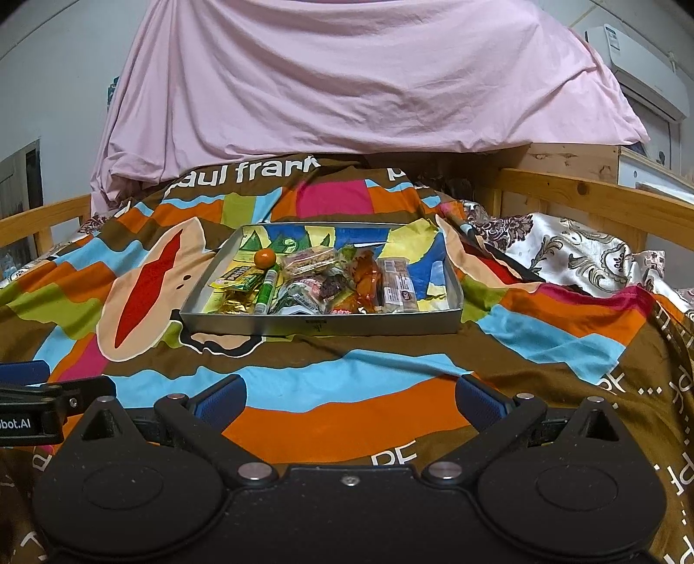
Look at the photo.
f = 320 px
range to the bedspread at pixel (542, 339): 26.8 centimetres
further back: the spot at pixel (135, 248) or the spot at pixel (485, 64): The spot at pixel (485, 64)
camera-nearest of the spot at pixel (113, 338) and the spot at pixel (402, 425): The spot at pixel (402, 425)
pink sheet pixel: (356, 78)
